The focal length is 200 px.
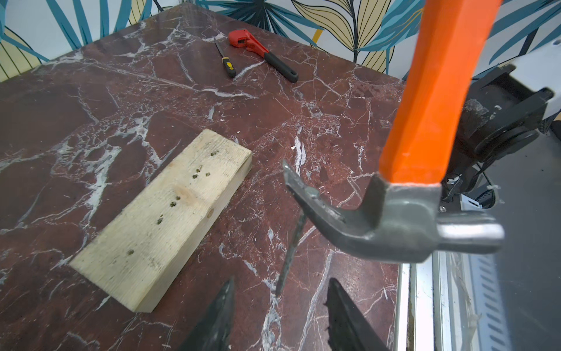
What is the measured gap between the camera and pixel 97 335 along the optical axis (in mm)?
189

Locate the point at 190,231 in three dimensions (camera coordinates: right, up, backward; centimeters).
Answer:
(-9.6, -5.8, -21.3)

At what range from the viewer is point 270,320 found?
0.212 m

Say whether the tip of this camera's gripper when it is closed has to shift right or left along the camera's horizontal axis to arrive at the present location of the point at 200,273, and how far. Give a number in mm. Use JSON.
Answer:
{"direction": "left", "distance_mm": 92}

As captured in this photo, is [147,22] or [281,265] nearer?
[281,265]

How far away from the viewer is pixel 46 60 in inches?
16.27

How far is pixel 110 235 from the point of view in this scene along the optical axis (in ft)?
0.658

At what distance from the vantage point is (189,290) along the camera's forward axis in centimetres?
21.8

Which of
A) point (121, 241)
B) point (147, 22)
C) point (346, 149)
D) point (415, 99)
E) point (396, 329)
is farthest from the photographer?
point (147, 22)

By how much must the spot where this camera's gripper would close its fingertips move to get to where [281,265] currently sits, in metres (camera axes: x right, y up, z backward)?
(0.002, -0.054, -0.147)

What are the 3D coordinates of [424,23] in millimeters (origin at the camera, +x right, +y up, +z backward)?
(53, 52, -72)

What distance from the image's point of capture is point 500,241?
0.085 metres

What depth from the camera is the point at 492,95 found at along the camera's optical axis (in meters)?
0.244

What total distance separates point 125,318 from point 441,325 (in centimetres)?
34.6

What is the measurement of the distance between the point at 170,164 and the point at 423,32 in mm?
268

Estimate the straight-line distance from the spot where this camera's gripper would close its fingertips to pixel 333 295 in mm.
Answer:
26

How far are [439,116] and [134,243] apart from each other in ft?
0.846

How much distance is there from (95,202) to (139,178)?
0.178ft

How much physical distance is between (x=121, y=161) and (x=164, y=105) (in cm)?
12.4

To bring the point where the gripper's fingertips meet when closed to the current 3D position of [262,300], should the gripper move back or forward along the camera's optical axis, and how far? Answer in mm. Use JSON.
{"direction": "forward", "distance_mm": 126}

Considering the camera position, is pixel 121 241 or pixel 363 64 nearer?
pixel 121 241

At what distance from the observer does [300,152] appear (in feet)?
1.127

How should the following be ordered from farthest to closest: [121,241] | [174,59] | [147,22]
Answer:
[147,22] → [174,59] → [121,241]

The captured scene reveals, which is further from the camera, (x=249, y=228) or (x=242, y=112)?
(x=242, y=112)

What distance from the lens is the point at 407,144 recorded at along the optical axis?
0.077m

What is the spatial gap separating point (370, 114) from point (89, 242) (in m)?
0.500

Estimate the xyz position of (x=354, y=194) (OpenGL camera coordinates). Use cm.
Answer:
(11.9, -2.9, -31.2)
